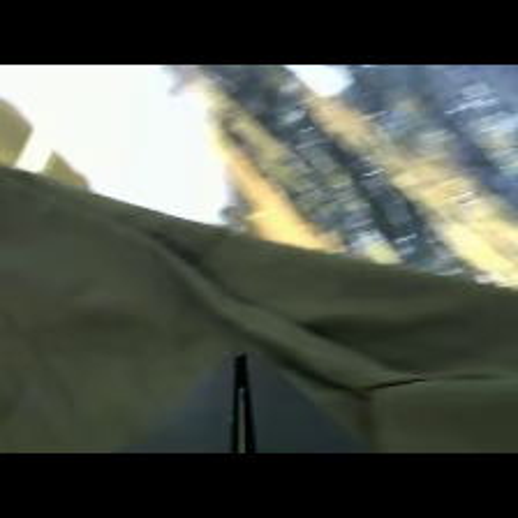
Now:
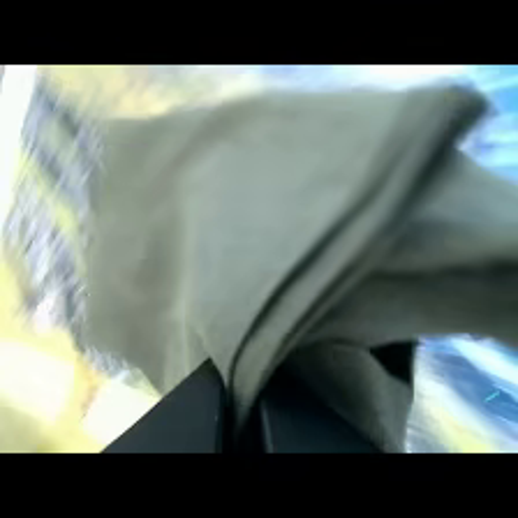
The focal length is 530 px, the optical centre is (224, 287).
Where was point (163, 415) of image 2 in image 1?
on the gripper
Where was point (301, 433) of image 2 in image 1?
on the gripper
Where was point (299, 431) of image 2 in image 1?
on the gripper
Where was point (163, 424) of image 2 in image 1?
on the gripper
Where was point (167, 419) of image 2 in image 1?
on the gripper
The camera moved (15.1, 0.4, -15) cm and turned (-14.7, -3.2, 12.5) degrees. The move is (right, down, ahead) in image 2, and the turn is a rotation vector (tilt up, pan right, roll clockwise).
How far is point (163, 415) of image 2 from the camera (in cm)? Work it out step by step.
Match in image 1: it moves with the camera, so can't triangulate
Depth: about 11.7 cm
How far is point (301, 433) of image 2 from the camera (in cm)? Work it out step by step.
Match in image 1: it moves with the camera, so can't triangulate
Depth: about 10.6 cm
